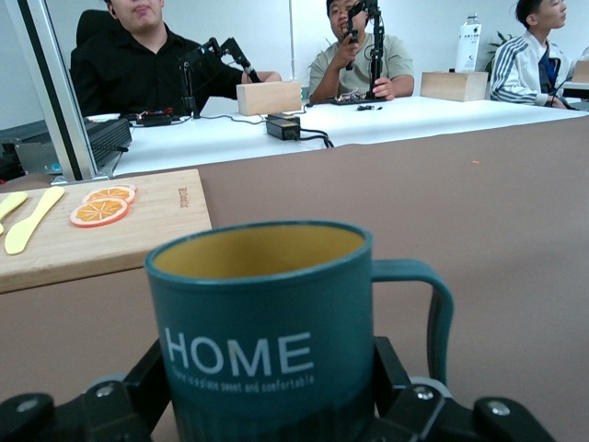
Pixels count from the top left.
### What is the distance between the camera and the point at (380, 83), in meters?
1.33 meters

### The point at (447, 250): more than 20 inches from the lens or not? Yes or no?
no

